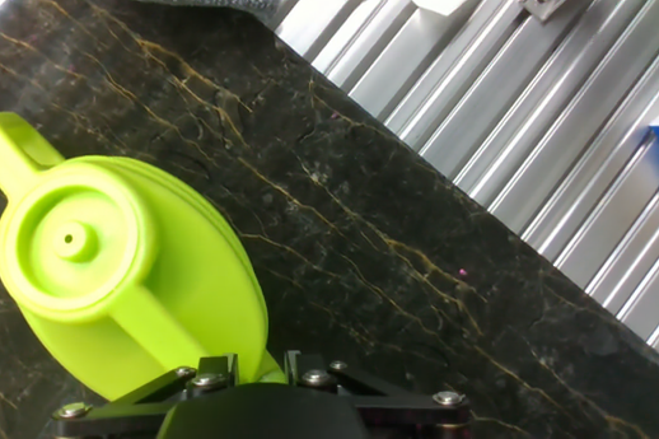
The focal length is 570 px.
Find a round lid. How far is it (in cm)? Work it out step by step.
Position in the image: (74, 250)
Endpoints: (12, 296), (131, 190)
Span in pixels = sqrt((131 - 12)**2 + (296 - 190)**2) = 159 px
True span ~ 7.8 cm
Distance from the camera = focal length * true span / span in pixels = 570 * 7.8 / 159 = 28.0 cm
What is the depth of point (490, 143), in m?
0.497
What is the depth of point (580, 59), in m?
0.507
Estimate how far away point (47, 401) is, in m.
0.448
